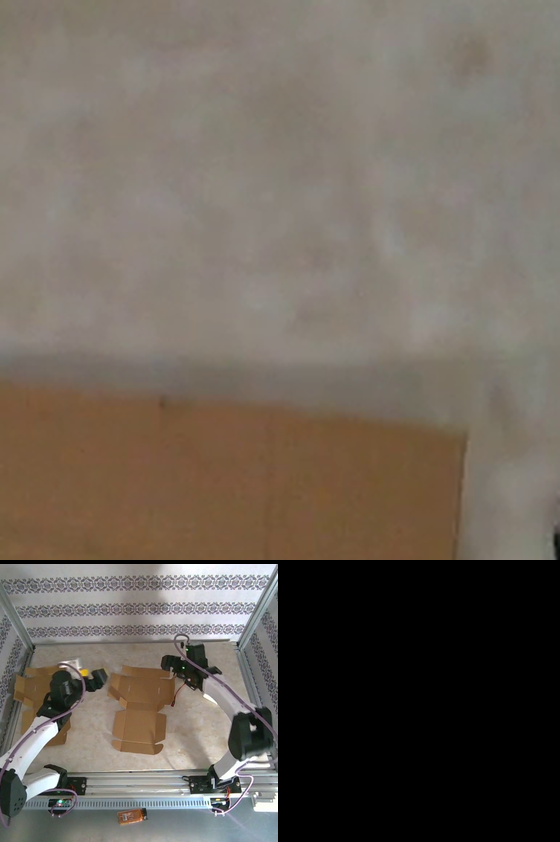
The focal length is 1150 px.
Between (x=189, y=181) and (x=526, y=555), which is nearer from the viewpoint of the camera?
(x=526, y=555)

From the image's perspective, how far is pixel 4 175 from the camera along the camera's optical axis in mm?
374

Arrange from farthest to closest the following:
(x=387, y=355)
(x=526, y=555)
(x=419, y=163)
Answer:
1. (x=419, y=163)
2. (x=387, y=355)
3. (x=526, y=555)

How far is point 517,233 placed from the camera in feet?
1.05

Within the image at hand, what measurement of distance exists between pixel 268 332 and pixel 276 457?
49 mm

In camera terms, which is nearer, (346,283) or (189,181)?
(346,283)

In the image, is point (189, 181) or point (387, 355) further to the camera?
point (189, 181)

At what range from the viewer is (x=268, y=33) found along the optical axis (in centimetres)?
37.3

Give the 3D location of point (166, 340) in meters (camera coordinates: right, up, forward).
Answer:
(-0.033, -0.018, 0.330)

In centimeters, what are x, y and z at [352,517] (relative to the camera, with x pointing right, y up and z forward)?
(1.7, -5.7, 27.6)

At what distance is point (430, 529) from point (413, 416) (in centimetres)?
4.2

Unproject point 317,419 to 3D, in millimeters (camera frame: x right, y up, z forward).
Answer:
(9, -34, 282)

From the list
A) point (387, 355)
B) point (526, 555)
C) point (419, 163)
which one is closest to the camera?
point (526, 555)

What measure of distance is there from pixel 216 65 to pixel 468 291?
0.382 feet

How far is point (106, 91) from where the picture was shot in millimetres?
379

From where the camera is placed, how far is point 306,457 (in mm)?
282

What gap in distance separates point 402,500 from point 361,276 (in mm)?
76

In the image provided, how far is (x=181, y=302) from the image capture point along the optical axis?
33.5 cm

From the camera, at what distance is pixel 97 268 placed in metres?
0.35

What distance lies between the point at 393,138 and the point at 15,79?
13.5 centimetres

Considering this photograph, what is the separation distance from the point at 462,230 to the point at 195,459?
98 mm

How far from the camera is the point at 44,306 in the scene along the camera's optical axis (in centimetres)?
34.6

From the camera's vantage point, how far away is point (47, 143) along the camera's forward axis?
1.230 feet
